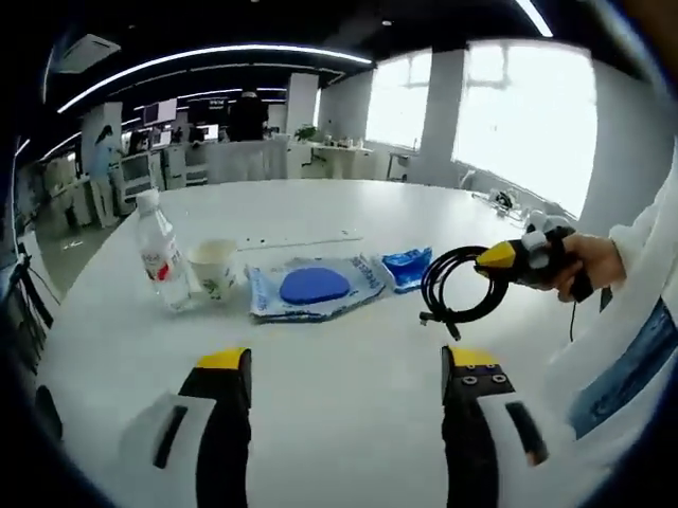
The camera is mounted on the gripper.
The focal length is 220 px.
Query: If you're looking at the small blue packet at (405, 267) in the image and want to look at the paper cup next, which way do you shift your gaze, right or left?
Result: Left
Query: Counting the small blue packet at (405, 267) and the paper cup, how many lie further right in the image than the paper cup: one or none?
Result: One
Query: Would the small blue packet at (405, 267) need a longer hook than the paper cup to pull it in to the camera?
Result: Yes
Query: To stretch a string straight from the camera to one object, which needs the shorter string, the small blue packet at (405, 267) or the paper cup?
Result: The paper cup
